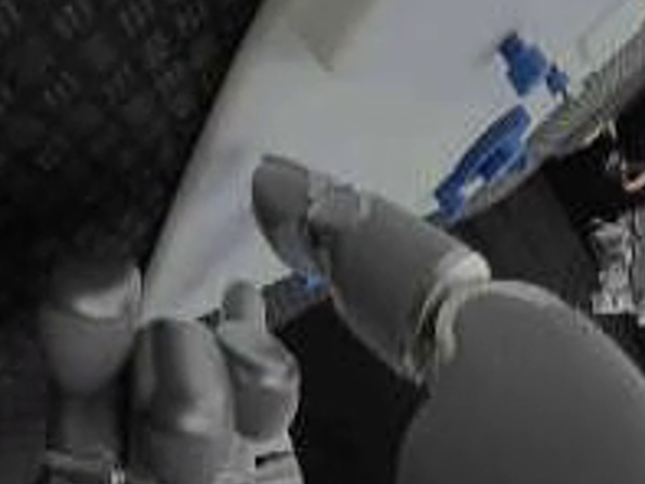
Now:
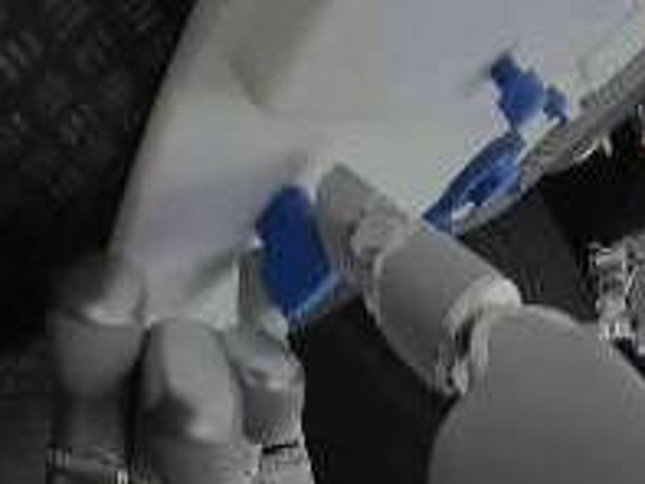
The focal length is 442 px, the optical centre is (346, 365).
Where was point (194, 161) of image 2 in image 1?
[258, 115]
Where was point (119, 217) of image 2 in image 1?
[190, 163]
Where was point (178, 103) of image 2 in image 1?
[254, 62]
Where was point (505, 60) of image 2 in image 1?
[513, 36]
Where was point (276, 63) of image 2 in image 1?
[341, 30]
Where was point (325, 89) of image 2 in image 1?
[374, 54]
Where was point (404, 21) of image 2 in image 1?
[435, 0]
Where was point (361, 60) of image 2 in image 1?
[401, 31]
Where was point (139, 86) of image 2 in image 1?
[220, 48]
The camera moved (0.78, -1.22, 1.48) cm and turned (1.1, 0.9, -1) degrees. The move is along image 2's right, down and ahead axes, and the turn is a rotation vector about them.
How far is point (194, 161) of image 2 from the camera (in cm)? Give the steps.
In image 1: (258, 115)
Lens distortion: too large to triangulate
Estimated depth ≈ 7.4 cm
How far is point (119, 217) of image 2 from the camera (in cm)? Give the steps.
In image 1: (190, 163)
Lens distortion: too large to triangulate
Estimated depth ≈ 7.6 cm
